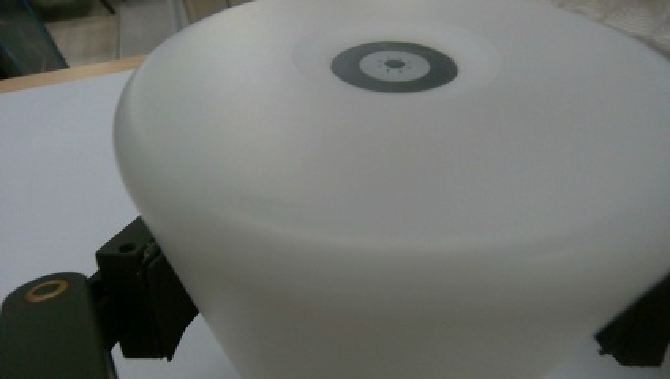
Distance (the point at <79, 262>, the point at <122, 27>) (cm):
284.8
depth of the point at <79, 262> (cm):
17.2
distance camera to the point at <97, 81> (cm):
31.4
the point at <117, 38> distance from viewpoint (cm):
222.6
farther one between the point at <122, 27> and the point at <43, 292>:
point at <122, 27>
